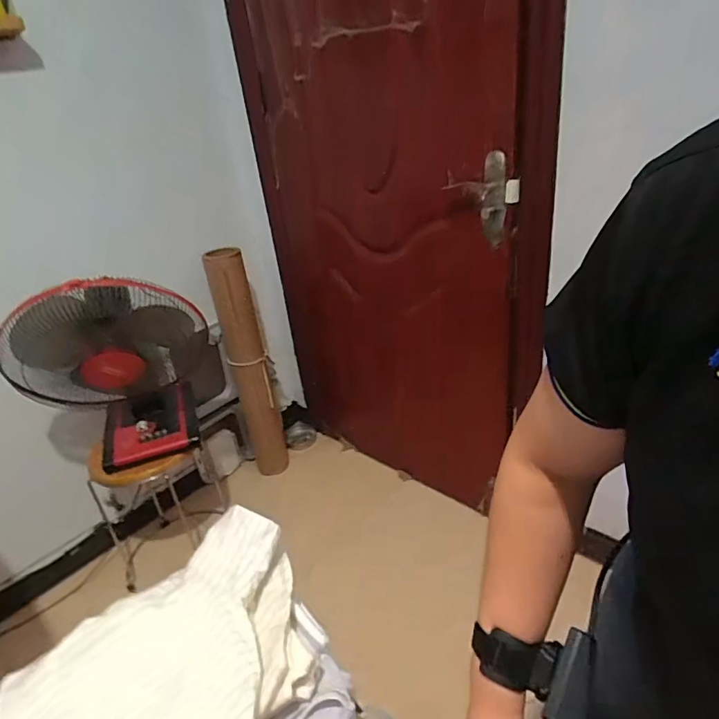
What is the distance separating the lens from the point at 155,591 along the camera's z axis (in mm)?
575

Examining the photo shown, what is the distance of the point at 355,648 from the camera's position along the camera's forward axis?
1.375 m

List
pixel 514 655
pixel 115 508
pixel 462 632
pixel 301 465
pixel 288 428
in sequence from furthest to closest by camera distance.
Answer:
pixel 288 428
pixel 301 465
pixel 115 508
pixel 462 632
pixel 514 655

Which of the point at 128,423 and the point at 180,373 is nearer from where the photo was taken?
the point at 128,423

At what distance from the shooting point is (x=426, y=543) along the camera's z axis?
1622mm

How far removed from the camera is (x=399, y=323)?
1601mm

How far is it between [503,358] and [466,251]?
492mm

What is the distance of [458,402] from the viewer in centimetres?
169.2

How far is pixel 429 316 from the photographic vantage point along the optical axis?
1.482m

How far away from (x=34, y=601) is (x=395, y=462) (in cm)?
126.0

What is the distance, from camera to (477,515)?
1668mm

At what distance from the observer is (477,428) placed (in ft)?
5.654

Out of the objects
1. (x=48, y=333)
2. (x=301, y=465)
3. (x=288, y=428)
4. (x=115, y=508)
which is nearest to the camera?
(x=48, y=333)

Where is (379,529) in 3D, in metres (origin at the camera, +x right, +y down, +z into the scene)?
(0.069, 0.577, 1.661)

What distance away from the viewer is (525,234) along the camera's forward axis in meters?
1.208

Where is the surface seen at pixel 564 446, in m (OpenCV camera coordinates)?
(0.143, 0.061, 0.343)

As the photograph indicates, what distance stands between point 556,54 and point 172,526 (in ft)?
5.955

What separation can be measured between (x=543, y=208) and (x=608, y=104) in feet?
0.790

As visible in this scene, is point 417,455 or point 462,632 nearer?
point 462,632

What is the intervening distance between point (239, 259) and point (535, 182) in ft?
3.044

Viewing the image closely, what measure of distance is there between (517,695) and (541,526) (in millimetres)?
132

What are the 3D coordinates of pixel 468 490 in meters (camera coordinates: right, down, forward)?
(0.393, 0.473, 1.770)

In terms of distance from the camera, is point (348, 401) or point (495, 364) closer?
point (495, 364)
